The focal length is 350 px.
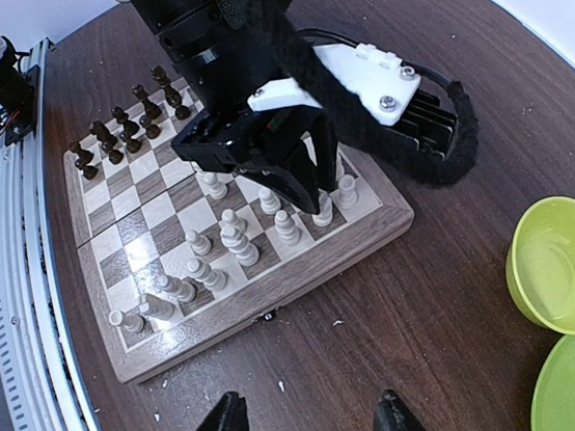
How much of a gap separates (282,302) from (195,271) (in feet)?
0.241

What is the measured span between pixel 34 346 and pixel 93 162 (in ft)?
0.717

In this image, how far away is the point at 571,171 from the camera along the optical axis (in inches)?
11.33

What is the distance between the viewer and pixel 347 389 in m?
0.250

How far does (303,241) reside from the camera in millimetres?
280

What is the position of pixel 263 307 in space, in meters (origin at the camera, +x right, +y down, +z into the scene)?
(-0.019, 0.071, 0.264)

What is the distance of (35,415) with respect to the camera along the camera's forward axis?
0.877 feet

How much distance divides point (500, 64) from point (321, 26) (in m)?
0.241

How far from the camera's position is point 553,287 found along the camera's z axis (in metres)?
0.240

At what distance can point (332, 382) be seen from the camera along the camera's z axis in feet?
0.833

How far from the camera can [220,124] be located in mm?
182

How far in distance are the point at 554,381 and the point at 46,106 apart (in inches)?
29.30

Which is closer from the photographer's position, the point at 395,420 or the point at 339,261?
the point at 395,420

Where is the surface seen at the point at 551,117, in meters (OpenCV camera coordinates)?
(0.304, -0.115, 0.317)

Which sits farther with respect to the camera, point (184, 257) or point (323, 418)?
point (184, 257)

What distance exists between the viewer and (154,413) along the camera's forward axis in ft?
0.859

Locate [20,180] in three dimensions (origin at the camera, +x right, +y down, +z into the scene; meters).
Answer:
(-0.392, -0.052, 0.413)

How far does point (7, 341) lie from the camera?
12.07 inches

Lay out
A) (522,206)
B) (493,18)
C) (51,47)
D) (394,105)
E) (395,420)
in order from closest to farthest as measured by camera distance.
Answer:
(395,420)
(394,105)
(522,206)
(493,18)
(51,47)

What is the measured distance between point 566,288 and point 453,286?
4.32 inches

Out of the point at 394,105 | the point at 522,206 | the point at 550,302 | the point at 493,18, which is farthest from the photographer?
the point at 493,18

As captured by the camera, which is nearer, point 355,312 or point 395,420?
point 395,420

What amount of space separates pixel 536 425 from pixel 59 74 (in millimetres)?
794
